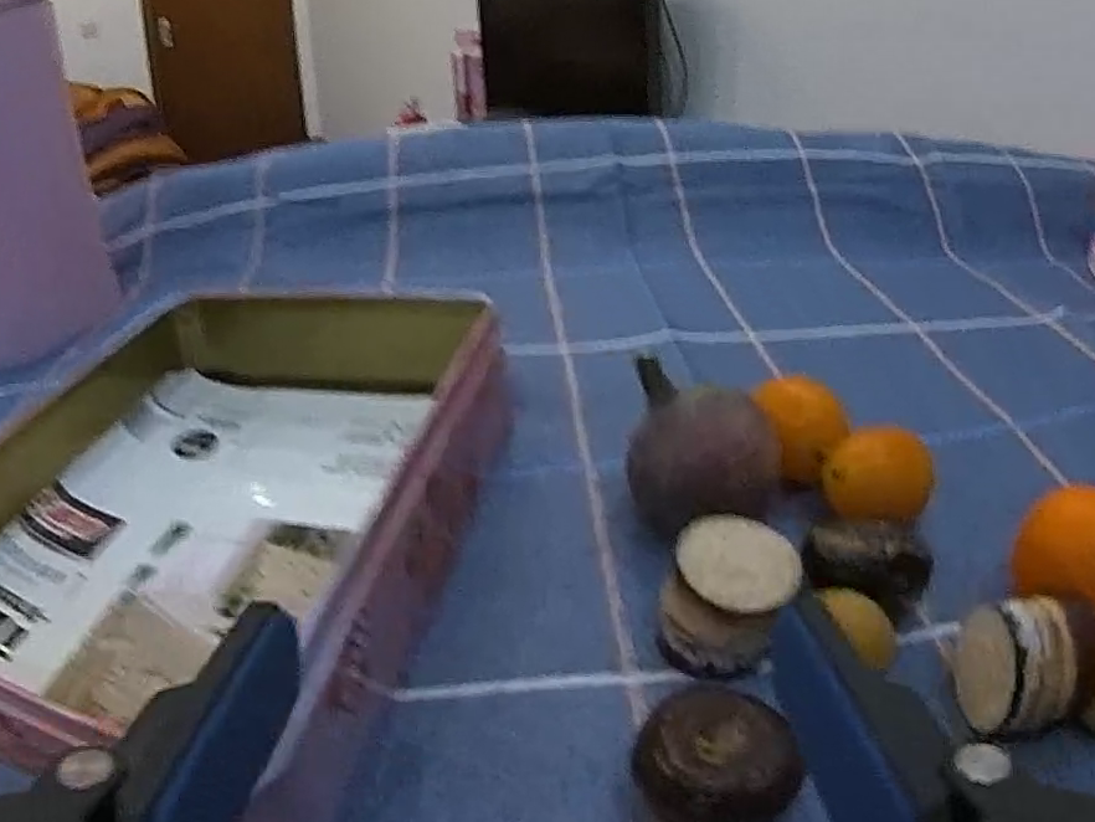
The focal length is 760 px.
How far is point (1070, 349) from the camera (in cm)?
31.8
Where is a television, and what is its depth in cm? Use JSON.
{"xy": [571, 37], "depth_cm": 175.5}
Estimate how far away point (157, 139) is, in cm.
297.6
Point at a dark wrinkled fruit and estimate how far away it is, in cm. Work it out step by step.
Pixel: (703, 452)
Edges: (629, 444), (779, 463)
Span in pixels = √((779 − 629)² + (463 − 444)²) = 151 px
True span ≈ 4.4 cm
Distance from the camera = focal length × true span ÷ span in pixels = 760 × 4.4 ÷ 151 = 22.1 cm
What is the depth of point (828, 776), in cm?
8.5
